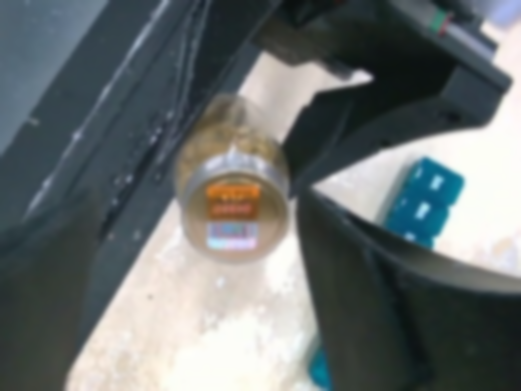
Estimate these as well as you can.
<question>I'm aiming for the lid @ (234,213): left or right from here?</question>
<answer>Right.</answer>
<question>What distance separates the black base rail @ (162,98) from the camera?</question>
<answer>That's 0.375 m.</answer>
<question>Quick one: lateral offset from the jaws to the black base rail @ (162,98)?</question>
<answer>Probably 0.034 m to the left.</answer>
